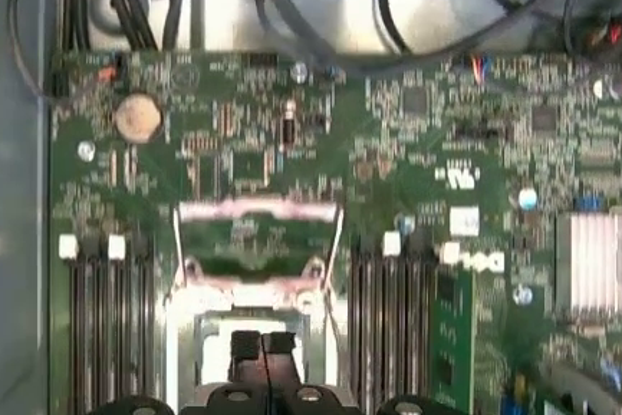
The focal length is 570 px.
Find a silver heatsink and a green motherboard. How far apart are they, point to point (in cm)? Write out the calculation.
Silver heatsink: at (614, 257), depth ≈ 24.4 cm
Green motherboard: at (480, 214), depth ≈ 25.3 cm
Offset in the image plane ≈ 5.8 cm
Depth offset = 25.3 - 24.4 = 0.9 cm
Total distance = √(offset in the image plane² + depth offset²) = √(5.8² + 0.9²) = 5.9 cm
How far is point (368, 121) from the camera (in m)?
0.254
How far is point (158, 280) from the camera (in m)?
0.253
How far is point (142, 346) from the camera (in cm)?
25.1
